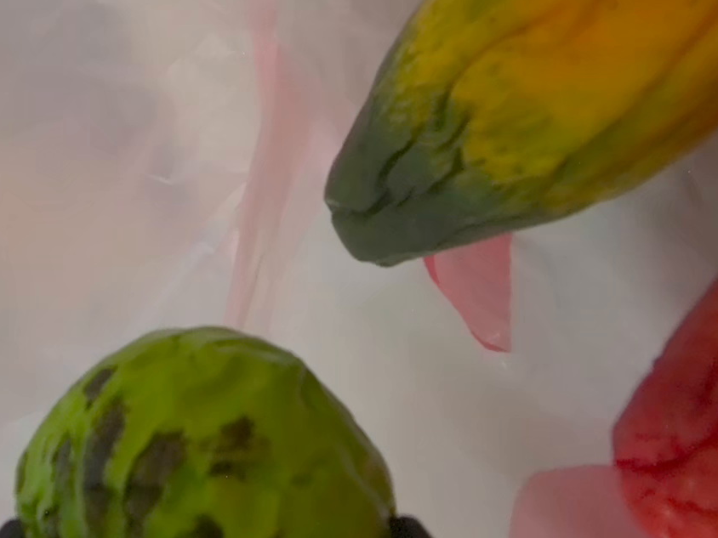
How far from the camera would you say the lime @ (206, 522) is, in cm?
approximately 7.1 centimetres

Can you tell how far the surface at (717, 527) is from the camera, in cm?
approximately 10.4 centimetres

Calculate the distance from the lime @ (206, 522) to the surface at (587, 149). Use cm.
approximately 7.0 centimetres

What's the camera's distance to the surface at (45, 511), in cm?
approximately 7.3 centimetres

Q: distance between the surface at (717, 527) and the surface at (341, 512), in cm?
approximately 5.8 centimetres

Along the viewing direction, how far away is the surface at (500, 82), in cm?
approximately 9.3 centimetres

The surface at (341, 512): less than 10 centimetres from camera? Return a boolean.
true

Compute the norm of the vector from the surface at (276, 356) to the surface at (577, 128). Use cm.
approximately 5.3 centimetres

